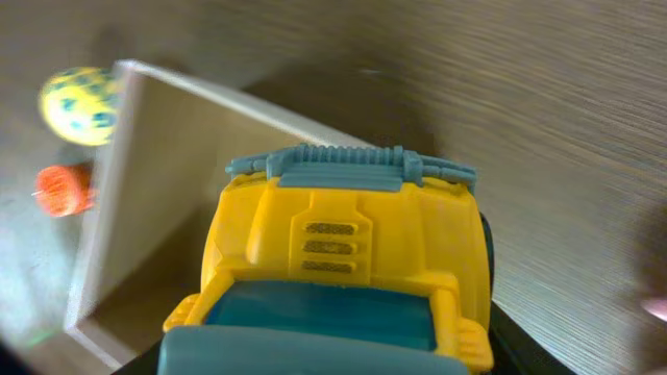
[request] Work out how far the spot at <511, 156> is from the camera's viewpoint.
A: 21.9cm B: 13.1cm
[reply] A: 21.9cm
[request] Less than 10cm between the lens and the spot at <262, 65>?
A: Yes B: No
[reply] B: No
[request] Checking: how far is the spot at <542, 116> from my camera right now?
A: 6.4cm B: 38.3cm C: 21.1cm D: 11.6cm
[reply] C: 21.1cm
[request] If I'm looking through this camera, how far away is the spot at <510, 333>?
A: 6.7cm B: 12.9cm
[reply] A: 6.7cm
[request] How far into the scene is the spot at <642, 347>, counting from the camera?
A: 20.5cm B: 13.8cm C: 9.3cm
[reply] A: 20.5cm
[request] Give me the depth of the spot at <183, 141>.
A: 38.0cm B: 57.2cm C: 25.3cm
[reply] C: 25.3cm
[request] Depth reading at the spot at <250, 302>?
A: 1.9cm B: 5.8cm C: 3.3cm D: 10.0cm
[reply] B: 5.8cm
